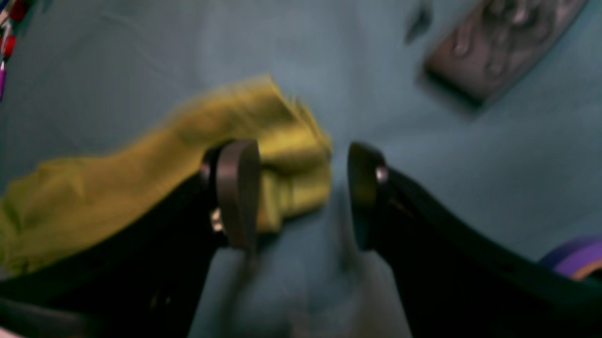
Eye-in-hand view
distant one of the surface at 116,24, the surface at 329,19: surface at 116,24
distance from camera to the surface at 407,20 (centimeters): 15.2
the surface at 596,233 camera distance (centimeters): 10.8
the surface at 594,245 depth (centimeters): 10.0
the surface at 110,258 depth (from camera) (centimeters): 5.6
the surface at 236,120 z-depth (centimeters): 14.4
